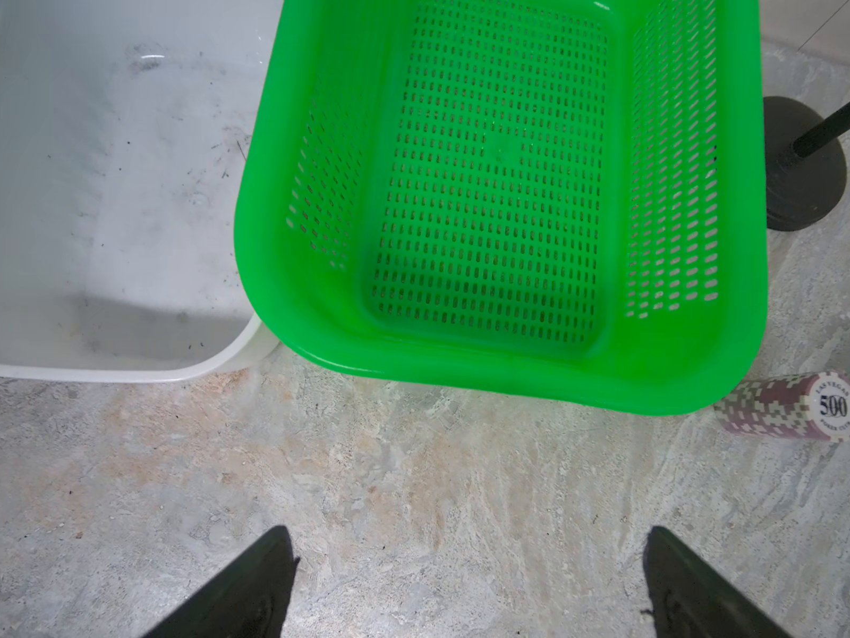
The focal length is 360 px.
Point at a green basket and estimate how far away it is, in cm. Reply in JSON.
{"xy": [493, 192], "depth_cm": 28.2}
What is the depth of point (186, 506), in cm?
23.0
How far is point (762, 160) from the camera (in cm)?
19.9
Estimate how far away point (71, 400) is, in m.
0.232
